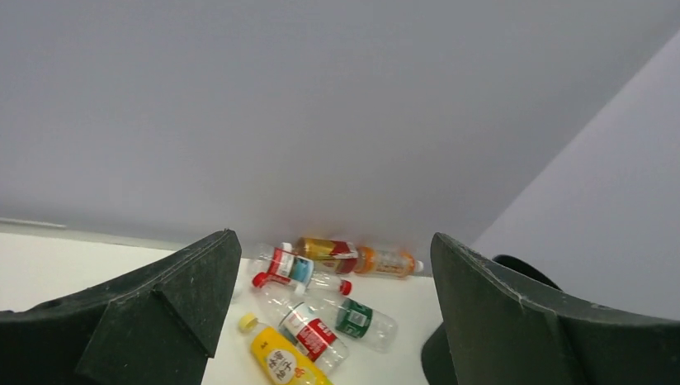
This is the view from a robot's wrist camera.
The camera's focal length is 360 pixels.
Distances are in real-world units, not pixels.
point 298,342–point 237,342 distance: 10.4 centimeters.
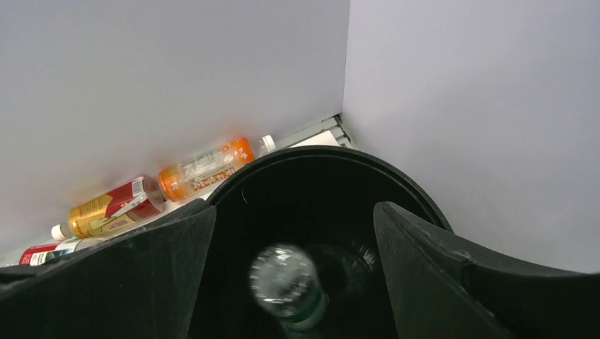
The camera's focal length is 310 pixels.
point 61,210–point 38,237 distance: 8.7 centimeters.
